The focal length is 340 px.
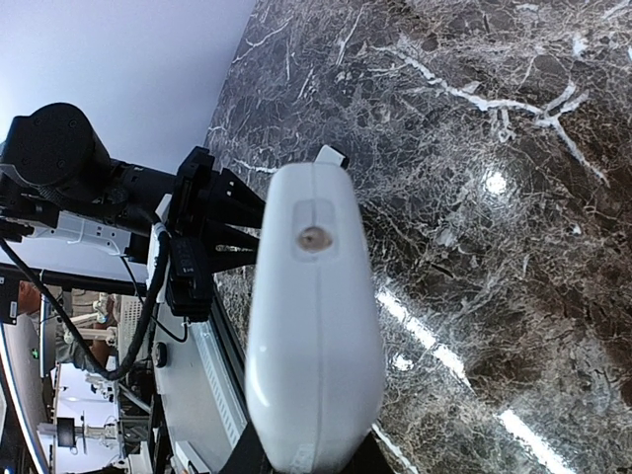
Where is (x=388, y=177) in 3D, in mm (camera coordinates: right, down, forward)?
(59, -43, 235)

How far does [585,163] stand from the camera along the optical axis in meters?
0.120

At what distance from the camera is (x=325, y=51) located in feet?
1.107

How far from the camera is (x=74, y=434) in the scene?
237.3 centimetres

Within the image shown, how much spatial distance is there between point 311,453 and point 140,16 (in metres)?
0.831

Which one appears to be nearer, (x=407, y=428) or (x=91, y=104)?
(x=407, y=428)

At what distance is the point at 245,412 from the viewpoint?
36.6 cm

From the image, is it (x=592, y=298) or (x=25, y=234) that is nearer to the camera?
(x=592, y=298)

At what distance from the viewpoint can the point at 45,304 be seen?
847 mm

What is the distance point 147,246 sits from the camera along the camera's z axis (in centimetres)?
58.4

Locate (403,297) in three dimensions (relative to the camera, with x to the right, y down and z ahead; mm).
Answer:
(62, 38, 208)

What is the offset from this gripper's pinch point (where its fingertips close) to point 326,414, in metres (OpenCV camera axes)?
(0.002, -0.027, -0.051)

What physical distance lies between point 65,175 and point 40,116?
0.049 m

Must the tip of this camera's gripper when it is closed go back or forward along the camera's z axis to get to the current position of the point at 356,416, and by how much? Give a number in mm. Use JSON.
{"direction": "back", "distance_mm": 50}

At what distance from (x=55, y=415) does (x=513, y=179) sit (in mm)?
3956

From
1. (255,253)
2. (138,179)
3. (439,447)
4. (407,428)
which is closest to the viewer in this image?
(439,447)

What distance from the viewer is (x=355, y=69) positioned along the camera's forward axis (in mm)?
285

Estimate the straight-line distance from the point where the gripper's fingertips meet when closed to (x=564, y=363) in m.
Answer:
0.119

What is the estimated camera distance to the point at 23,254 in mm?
675

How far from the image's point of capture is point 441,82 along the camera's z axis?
7.89 inches

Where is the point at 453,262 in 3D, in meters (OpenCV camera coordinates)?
(0.084, 0.014, 0.180)

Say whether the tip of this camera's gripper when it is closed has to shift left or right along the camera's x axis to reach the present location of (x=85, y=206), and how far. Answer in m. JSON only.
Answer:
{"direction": "left", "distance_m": 0.167}

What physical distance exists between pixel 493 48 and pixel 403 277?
15.9 cm

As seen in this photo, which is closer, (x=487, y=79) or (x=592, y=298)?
(x=592, y=298)

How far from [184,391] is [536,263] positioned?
2.159ft

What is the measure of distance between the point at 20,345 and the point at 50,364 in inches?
175.86

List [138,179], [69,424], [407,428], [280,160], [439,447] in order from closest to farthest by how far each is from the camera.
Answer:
[439,447]
[407,428]
[138,179]
[280,160]
[69,424]
